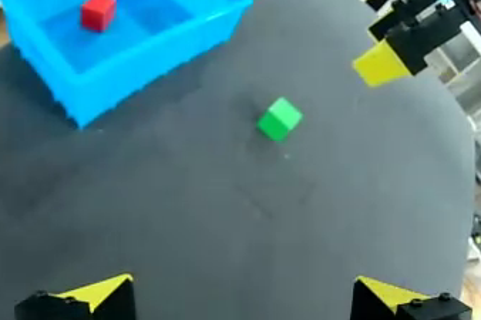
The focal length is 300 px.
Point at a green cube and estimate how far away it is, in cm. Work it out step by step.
Location: (282, 117)
Endpoints: (266, 135), (292, 105)
Apparent size = sqrt((292 - 266)^2 + (135 - 105)^2) = 40 px
Physical size: about 4.2 cm
Distance = focal length * physical size / apparent size = 300 * 4.2 / 40 = 31.5 cm
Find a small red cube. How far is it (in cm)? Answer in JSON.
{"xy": [98, 10], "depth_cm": 25.5}
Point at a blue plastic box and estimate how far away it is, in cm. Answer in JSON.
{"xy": [181, 7], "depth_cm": 34.6}
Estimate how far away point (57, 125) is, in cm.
22.5
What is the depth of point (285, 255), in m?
0.27
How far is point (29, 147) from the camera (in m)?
0.21
